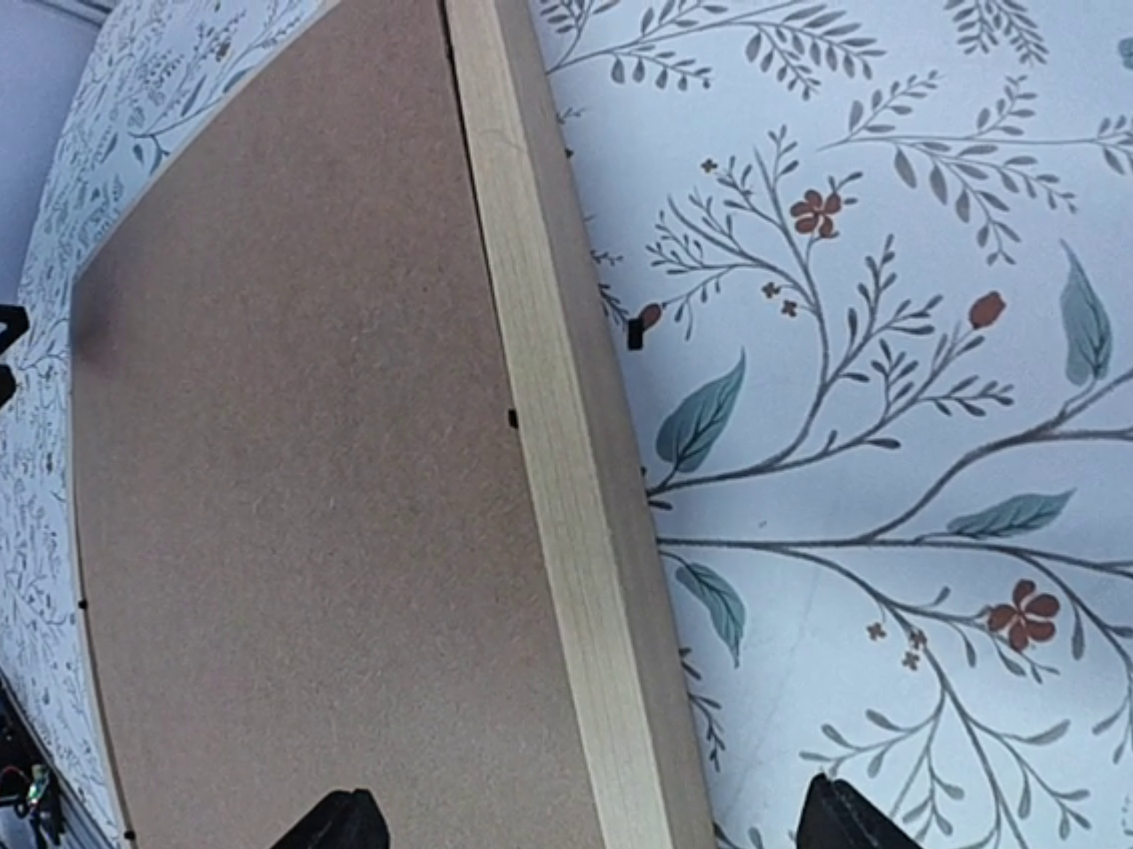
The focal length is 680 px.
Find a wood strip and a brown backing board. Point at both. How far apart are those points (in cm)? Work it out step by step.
Wood strip: pixel (611, 601), depth ≈ 14.8 cm
Brown backing board: pixel (319, 615), depth ≈ 20.0 cm
Difference across the image ≈ 9.0 cm
Depth difference = 20.0 − 14.8 = 5.2 cm
Distance = √(difference across the image² + depth difference²) = √(9.0² + 5.2²) = 10.4 cm
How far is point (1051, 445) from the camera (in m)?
0.124
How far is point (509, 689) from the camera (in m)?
0.164
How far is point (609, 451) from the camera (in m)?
0.158
